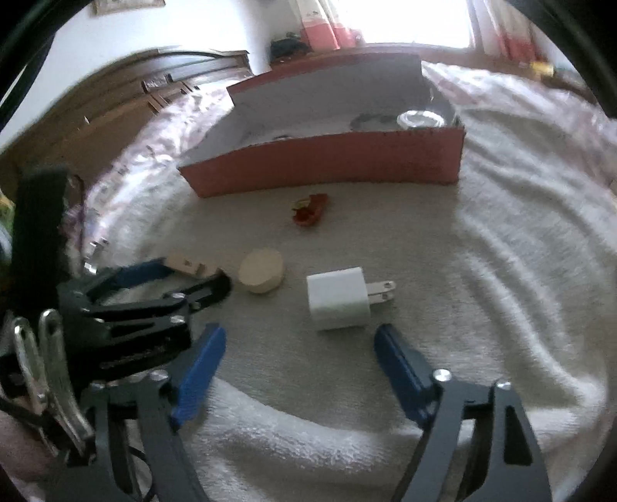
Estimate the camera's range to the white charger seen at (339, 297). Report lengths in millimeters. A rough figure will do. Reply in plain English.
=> The white charger seen at (339, 297) appears at a camera distance of 109 millimeters.
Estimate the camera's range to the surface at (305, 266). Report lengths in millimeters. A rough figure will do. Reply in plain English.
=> The surface at (305, 266) appears at a camera distance of 154 millimeters.
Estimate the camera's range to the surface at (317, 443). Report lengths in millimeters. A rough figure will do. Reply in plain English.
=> The surface at (317, 443) appears at a camera distance of 78 millimeters.
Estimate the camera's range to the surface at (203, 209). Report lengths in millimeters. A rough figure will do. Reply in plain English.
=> The surface at (203, 209) appears at a camera distance of 240 millimeters.
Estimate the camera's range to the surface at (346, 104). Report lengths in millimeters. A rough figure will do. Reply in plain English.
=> The surface at (346, 104) appears at a camera distance of 262 millimeters.
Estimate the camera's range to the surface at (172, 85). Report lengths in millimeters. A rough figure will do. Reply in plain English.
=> The surface at (172, 85) appears at a camera distance of 906 millimeters.
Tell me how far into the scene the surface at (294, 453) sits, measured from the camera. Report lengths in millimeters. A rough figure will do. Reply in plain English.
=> In this image, the depth of the surface at (294, 453) is roughly 74 millimeters.
